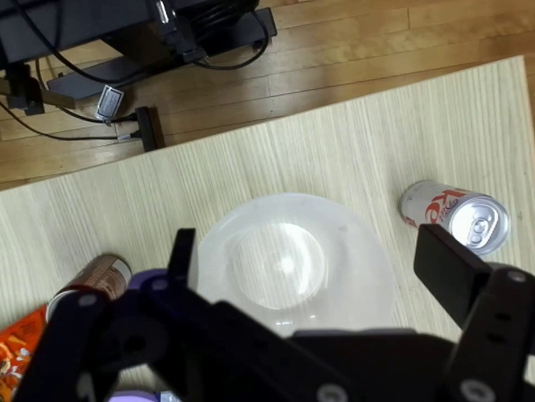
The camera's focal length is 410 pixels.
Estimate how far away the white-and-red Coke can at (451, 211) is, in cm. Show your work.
True span ~ 11.0 cm
Endpoints: (405, 191), (507, 235)
Span in pixels = sqrt((507 - 405)**2 + (235 - 191)**2) = 111 px
Depth = focal length * true span / span in pixels = 410 * 11.0 / 111 = 40.6 cm
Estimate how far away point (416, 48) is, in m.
1.132
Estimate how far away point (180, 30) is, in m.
0.387
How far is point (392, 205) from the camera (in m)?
0.460
